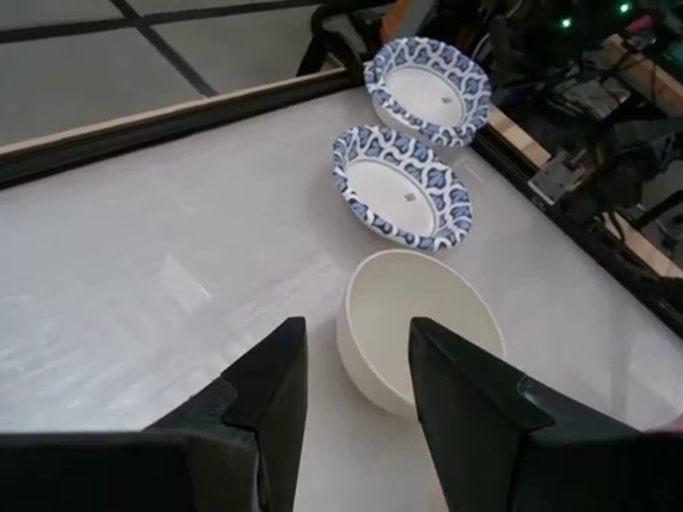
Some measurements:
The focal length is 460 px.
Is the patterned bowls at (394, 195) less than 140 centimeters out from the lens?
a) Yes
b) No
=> a
